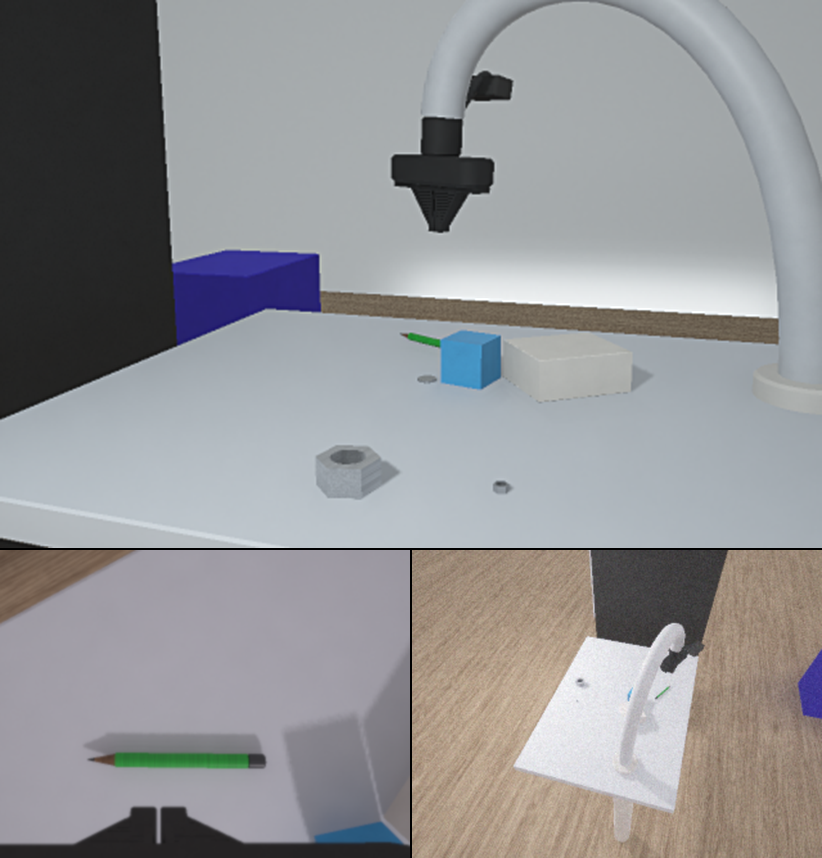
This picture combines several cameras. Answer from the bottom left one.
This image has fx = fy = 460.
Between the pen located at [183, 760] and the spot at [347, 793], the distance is 106mm.
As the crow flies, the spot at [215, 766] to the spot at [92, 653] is 101mm.
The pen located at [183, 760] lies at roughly 278mm from the camera.
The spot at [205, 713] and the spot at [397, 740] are 119mm apart.
